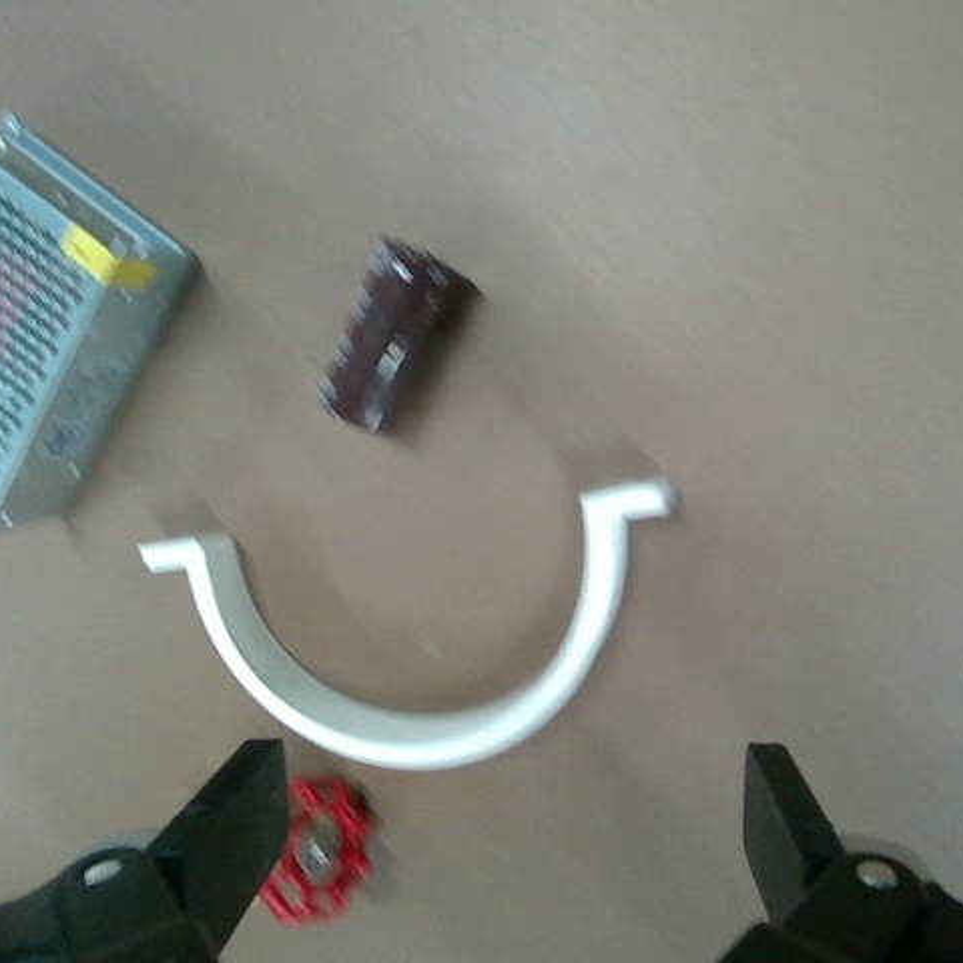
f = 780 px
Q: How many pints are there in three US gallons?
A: There are 24 pints in three US gallons.
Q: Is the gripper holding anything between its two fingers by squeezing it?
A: No, the gripper's fingers are open and not squeezing anything.
Q: What's the left-right separation from the fingertips to the white curved clip at <422, 741> (millimeters)? Count right as positive.
A: -43
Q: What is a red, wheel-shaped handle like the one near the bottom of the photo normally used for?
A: Opening and closing a valve
Q: Which gripper-frame move puts the fingers right at the red valve handle at <317, 877> (millimeters)? Use signs: + is right and up and forward.
A: -82, -93, +115
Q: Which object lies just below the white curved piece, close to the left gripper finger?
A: The red wheel-shaped handle lies just below the white curved piece.
Q: What's the left/right, up/down, in/out move that gets the jaws onto the dark brown cylinder at <392, 336> (millimeters)? Use signs: + is right and up and forward.
A: -47, +105, +103
Q: From the wrist cam's point of view, where is the perforated metal box at <17, 362> relative to the gripper's aim, horizontally and vertically (millimeters)? Count right and up as positive.
A: -186, +98
